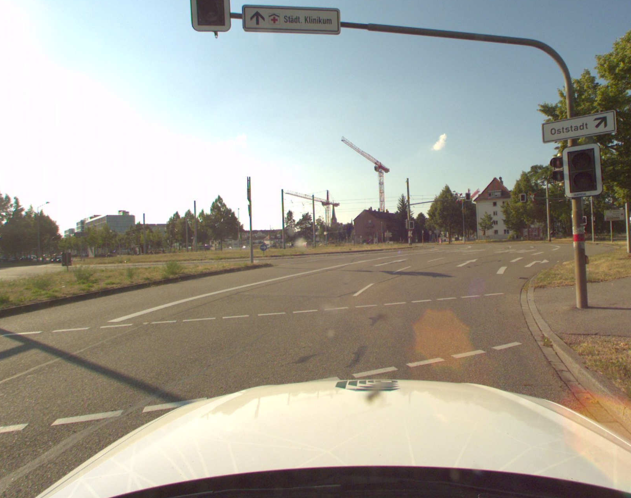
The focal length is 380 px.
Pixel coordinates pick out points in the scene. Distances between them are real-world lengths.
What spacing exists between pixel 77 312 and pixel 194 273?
771cm

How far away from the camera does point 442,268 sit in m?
16.7

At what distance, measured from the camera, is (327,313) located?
7.77 m

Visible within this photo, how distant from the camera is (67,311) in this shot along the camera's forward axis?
9576mm

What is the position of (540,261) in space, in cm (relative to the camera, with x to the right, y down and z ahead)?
(1145, 65, 1800)

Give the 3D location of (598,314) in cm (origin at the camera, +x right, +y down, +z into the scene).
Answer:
(511, 117, 629)

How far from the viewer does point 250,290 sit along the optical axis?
39.7ft

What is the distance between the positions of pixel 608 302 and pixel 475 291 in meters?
3.14

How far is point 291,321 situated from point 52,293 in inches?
309

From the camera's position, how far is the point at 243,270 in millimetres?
19715

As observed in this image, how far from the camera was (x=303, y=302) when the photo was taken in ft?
30.7

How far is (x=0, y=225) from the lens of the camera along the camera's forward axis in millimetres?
63379

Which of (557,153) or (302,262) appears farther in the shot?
(302,262)

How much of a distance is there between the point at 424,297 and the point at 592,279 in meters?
5.33

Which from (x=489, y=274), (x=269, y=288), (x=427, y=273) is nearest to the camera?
(x=269, y=288)

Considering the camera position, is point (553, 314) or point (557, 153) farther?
point (557, 153)

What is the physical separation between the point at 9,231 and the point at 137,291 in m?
62.7

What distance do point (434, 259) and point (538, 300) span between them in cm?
1417

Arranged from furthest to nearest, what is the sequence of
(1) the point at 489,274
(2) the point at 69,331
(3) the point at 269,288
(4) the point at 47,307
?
(1) the point at 489,274, (3) the point at 269,288, (4) the point at 47,307, (2) the point at 69,331

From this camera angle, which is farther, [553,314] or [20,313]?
[20,313]

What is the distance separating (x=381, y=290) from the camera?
35.0 feet

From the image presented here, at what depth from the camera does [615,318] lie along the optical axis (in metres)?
5.89

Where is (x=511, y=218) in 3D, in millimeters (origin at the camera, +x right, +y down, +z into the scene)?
(38748, -5979, 70380)
